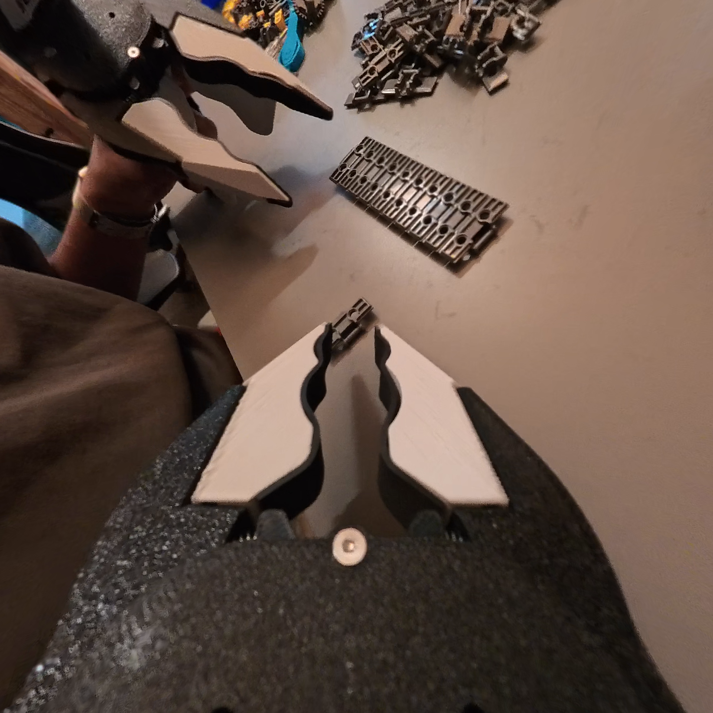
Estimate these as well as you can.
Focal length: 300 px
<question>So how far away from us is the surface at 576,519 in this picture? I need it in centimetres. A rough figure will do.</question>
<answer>The camera is 6 centimetres from the surface at 576,519.</answer>
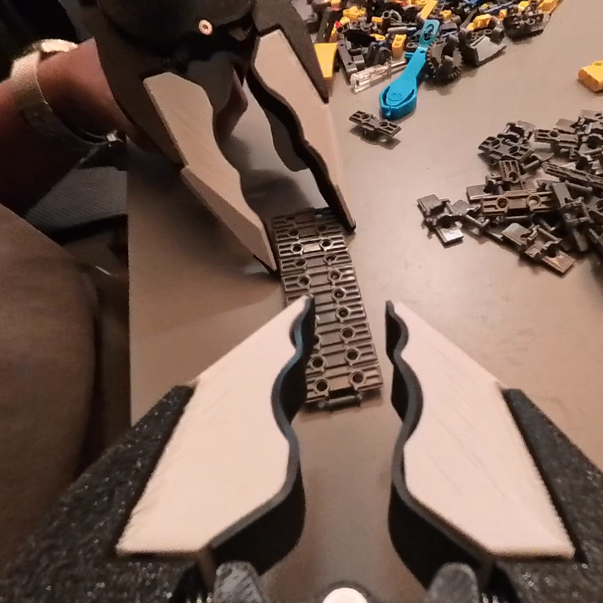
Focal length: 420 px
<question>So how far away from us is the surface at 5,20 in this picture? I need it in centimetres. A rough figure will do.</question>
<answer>The camera is 98 centimetres from the surface at 5,20.</answer>
